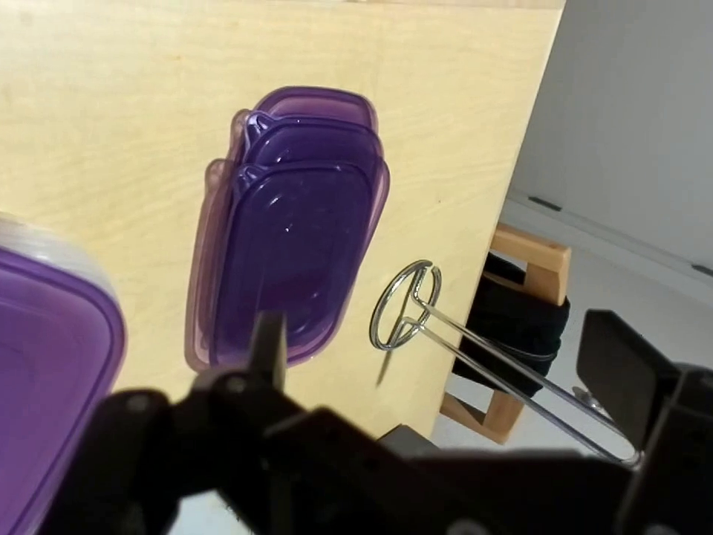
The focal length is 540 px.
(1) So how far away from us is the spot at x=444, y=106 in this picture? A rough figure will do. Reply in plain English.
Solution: I'd say 590 millimetres.
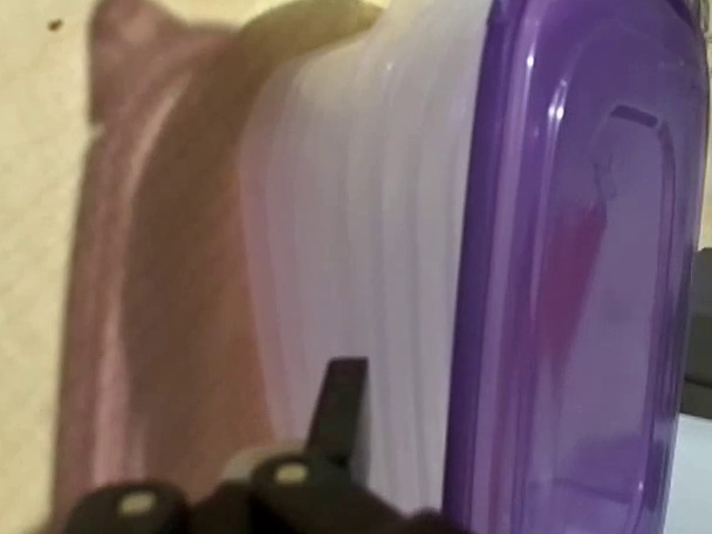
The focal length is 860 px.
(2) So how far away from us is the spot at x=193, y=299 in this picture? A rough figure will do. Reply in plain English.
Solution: I'd say 235 millimetres.
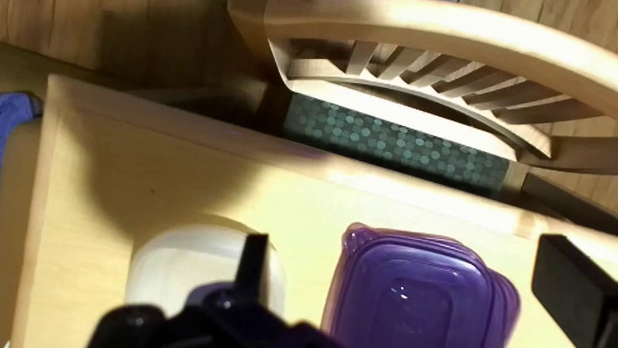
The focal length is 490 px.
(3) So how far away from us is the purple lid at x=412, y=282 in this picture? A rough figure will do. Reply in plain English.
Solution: I'd say 506 millimetres.
